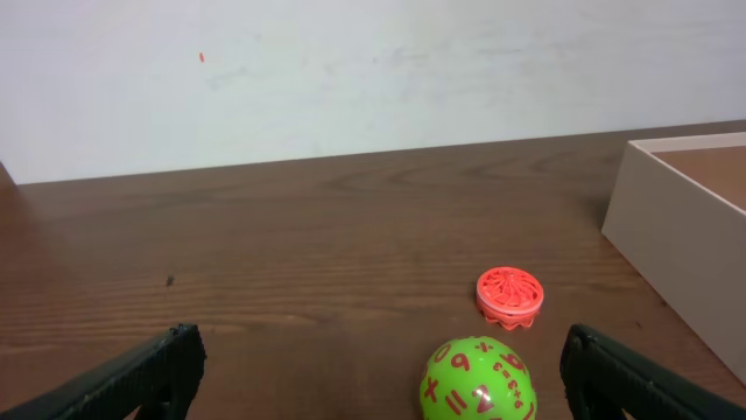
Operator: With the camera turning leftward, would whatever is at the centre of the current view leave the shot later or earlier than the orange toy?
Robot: Later
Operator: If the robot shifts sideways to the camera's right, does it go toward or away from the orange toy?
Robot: Toward
